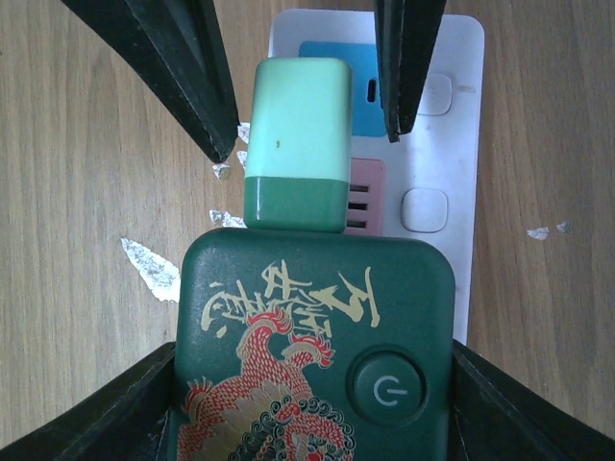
Operator: Before I do anything, I need to know how wide the white button at (424, 206) is. I need it in cm. Number only.
Robot: 1.6
